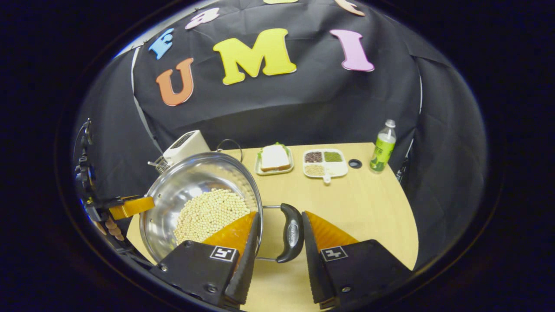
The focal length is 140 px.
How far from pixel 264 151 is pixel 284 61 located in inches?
18.60

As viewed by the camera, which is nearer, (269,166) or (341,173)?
(341,173)

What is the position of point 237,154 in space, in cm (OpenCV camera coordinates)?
(-19.9, -2.7, 65.2)

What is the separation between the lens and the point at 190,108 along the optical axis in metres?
0.626

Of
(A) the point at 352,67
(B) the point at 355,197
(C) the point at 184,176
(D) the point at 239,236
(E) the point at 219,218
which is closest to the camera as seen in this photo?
(D) the point at 239,236

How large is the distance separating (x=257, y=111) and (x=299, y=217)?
631 millimetres

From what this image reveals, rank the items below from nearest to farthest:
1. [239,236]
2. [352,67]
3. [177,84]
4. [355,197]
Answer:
[239,236] → [355,197] → [352,67] → [177,84]

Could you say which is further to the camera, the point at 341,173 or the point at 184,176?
the point at 341,173

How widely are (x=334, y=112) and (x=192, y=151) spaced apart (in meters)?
0.704

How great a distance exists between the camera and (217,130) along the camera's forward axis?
721mm

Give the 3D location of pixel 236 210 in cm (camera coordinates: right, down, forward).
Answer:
(-7.0, 9.5, 20.7)

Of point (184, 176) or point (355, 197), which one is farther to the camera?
point (355, 197)

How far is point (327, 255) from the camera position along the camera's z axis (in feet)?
0.201

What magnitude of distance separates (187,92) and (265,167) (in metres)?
0.637

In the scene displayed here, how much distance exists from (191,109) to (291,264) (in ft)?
2.902

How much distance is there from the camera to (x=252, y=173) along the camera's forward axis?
52.4 cm

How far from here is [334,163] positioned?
0.481 meters

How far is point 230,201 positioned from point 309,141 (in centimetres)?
60.8

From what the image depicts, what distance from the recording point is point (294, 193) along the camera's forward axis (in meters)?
0.421

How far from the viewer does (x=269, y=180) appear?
482mm

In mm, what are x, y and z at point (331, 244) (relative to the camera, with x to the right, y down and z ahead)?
(37, 68, 76)

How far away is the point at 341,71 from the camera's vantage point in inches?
18.30

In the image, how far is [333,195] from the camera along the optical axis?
15.23 inches
